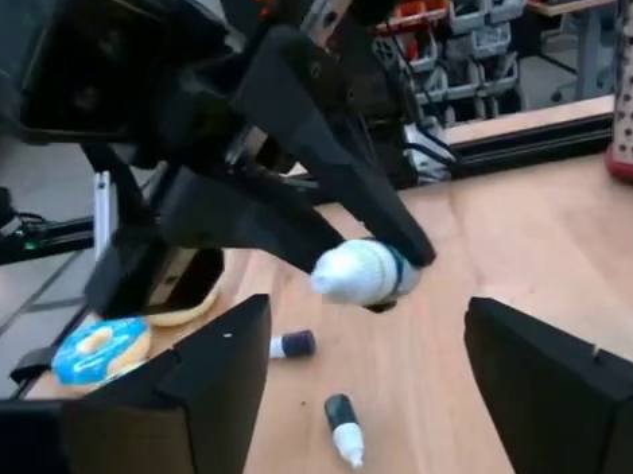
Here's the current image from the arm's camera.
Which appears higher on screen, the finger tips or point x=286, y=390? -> the finger tips
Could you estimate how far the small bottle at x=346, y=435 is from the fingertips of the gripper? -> 0.191 m
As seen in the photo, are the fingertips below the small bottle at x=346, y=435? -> no
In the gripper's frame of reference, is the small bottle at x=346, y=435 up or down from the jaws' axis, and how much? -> down 0.154 m
